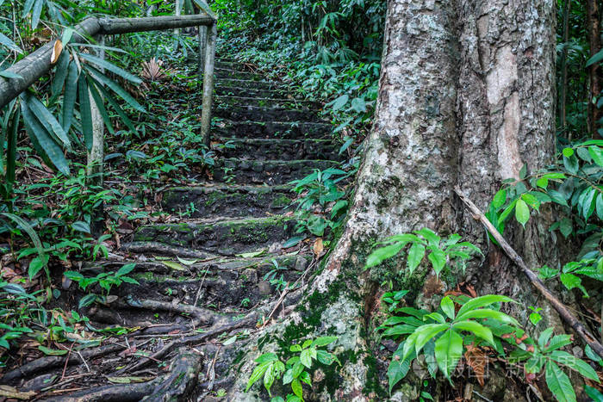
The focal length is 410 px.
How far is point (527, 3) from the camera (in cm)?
179.3
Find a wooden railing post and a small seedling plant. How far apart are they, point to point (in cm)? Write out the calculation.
Wooden railing post: pixel (96, 132), depth ~ 253.6 cm
Small seedling plant: pixel (423, 247), depth ~ 136.8 cm
Gap in the image plane ~ 176.3 cm
Depth gap = 253.6 - 136.8 = 116.8 cm
Straight-line distance = sqrt(gap in the image plane**2 + depth gap**2) = sqrt(176.3**2 + 116.8**2) = 211.5 cm
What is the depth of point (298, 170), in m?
3.377
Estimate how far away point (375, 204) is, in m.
1.816
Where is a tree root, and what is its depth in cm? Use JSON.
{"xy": [191, 340], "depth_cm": 198.3}
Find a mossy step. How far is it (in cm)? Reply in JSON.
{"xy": [212, 278], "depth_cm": 230.8}
